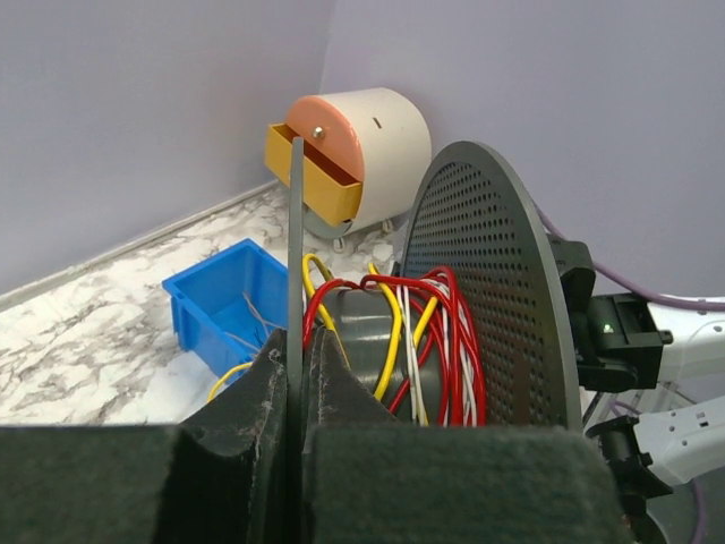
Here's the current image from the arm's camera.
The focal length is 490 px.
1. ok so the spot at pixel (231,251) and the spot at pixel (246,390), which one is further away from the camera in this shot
the spot at pixel (231,251)
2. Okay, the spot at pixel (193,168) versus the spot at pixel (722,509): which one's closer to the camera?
the spot at pixel (722,509)
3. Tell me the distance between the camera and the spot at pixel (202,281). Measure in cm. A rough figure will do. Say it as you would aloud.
sixty-eight centimetres
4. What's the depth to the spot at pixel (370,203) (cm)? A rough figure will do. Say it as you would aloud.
eighty-three centimetres
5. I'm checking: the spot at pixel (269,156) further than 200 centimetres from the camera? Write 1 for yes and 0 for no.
0
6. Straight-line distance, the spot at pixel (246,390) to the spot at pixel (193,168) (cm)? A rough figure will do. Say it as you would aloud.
eighty-four centimetres
